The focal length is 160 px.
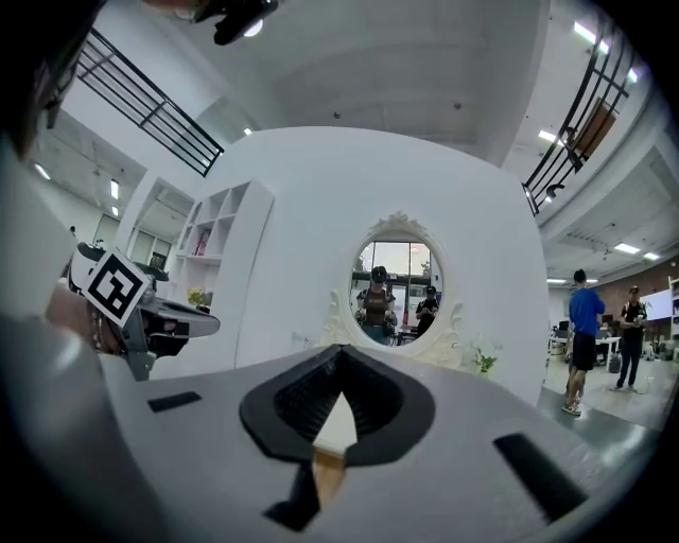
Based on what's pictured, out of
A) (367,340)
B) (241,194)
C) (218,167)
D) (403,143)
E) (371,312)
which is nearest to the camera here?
(367,340)

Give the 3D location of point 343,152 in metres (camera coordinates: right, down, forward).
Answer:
(0.009, -0.950, 1.149)

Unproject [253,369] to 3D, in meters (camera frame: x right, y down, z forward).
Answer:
(-0.046, 0.053, 0.068)

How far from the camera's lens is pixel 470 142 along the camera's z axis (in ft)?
10.307

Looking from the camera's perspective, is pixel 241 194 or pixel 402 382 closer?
pixel 402 382

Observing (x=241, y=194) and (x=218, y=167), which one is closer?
(x=241, y=194)

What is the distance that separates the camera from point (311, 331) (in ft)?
2.672

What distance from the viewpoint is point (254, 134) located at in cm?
205.6

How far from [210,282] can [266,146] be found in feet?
5.795

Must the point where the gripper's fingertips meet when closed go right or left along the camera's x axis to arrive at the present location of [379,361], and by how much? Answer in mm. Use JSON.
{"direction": "right", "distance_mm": 28}

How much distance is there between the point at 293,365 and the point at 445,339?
73.9 centimetres

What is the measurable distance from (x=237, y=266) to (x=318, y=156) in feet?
3.679

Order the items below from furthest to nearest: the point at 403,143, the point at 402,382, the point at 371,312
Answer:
the point at 403,143 > the point at 371,312 > the point at 402,382

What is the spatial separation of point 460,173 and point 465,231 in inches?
17.58

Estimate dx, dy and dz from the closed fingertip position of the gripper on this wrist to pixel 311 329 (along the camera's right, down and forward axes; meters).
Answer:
(-0.158, 0.278, 0.711)

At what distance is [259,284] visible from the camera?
1037 millimetres

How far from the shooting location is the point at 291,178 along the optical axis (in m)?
1.245

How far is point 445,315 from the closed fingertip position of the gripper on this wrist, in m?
0.703

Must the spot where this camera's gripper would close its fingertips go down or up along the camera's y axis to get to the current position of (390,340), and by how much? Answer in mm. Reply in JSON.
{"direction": "down", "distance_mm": 291}

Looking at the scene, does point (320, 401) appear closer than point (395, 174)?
Yes

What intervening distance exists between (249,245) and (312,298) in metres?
0.647

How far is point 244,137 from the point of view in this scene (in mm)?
2202

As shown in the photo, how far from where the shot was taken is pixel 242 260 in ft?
3.343

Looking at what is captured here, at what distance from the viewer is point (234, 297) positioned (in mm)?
965

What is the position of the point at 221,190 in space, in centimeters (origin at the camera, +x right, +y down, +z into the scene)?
(-112.0, -71.8, 119.1)

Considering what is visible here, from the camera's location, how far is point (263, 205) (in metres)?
1.160

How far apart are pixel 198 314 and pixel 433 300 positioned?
0.820m
